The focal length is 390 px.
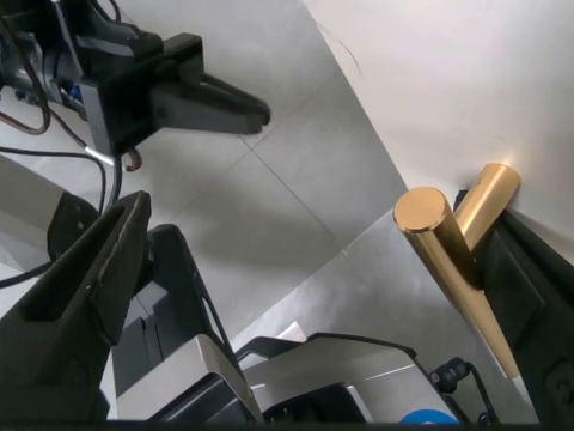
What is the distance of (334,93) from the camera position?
623mm

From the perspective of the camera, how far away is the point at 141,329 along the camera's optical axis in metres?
0.443

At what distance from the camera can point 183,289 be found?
1.485 feet

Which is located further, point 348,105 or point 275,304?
point 275,304

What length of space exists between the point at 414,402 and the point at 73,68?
1.782ft

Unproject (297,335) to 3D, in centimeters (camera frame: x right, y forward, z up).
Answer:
(2.3, 86.5, -26.8)

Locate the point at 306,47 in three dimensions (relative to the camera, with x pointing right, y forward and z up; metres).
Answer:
(0.029, 0.560, 0.244)

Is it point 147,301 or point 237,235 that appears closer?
point 147,301

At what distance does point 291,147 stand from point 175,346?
1.263 ft

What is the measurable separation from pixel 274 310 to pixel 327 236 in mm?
240

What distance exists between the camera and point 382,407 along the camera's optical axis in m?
0.532

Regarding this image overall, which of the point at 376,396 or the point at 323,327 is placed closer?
the point at 376,396

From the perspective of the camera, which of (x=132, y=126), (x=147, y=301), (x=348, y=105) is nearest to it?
(x=132, y=126)

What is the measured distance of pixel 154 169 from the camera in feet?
2.039

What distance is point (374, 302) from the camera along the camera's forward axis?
2.607 feet

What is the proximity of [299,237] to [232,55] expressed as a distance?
0.413 metres

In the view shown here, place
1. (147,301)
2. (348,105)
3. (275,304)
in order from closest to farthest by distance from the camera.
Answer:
(147,301) < (348,105) < (275,304)

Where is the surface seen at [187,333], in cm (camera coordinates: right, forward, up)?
(-10.6, 41.0, -12.5)

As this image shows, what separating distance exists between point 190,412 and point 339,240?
568 mm

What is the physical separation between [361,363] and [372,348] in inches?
1.07

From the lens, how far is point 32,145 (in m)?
0.577

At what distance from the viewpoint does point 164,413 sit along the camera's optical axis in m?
0.349

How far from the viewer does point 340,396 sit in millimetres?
542
